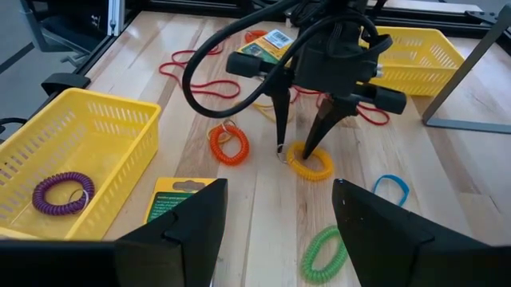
Operator: Which way, left or right, should the view swing so the shot moves off the orange coil at 233,160 and onto the green coil at 320,276?
Robot: Right.
Operator: If you widened the canvas to add room next to the orange coil at 233,160 on the side away from the green coil at 320,276, which edge would you extend, right or left?
Robot: Left.
Operator: In the camera view, is neither 'the gripper is left of the purple coil at 73,207' nor 'the purple coil at 73,207 is right of the gripper' false?
Robot: No.
Operator: The purple coil at 73,207 would end up on which side, left or right, if the picture were turned through 360°?
Robot: Left.
